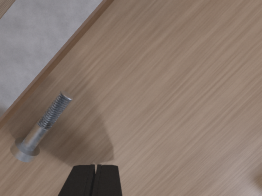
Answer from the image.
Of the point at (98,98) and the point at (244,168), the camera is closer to the point at (98,98).
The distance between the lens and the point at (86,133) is 11.2 cm.
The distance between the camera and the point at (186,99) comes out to 11.6 cm.
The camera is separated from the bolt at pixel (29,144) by 9.9 cm.
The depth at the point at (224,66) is 11.4 cm.
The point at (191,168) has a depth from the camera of 13.2 cm.
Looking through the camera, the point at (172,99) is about 11.4 cm away.
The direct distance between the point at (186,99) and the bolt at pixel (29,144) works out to 7.3 cm.
